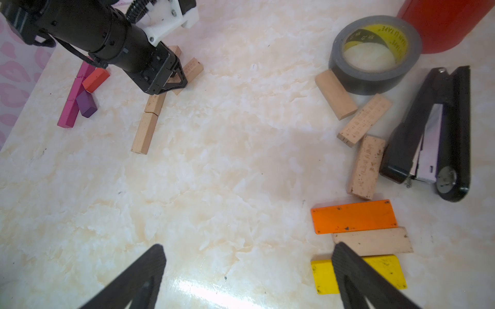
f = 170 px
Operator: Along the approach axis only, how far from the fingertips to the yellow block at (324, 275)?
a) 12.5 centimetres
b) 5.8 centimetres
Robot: b)
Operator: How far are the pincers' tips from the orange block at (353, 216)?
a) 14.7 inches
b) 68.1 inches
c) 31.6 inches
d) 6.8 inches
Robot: d)
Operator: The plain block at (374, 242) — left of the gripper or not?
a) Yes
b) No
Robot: b)
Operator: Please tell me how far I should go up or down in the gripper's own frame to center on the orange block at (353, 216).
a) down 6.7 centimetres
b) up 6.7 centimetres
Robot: a)
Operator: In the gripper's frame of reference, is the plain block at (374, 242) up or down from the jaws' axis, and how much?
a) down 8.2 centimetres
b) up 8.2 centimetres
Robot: a)
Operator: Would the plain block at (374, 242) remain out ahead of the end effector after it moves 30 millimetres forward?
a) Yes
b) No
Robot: a)
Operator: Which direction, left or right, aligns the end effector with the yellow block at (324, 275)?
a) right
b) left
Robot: a)
